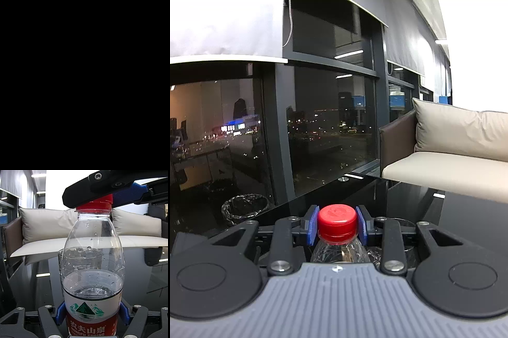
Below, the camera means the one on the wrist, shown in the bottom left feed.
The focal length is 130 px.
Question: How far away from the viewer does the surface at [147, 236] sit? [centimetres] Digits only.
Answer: 147.3

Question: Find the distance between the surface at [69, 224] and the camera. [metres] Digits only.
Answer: 1.305

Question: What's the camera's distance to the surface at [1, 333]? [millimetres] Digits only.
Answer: 53

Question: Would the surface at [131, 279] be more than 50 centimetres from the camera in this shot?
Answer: no

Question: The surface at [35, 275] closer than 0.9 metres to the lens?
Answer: yes

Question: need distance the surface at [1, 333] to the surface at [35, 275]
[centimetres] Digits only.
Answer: 32.1

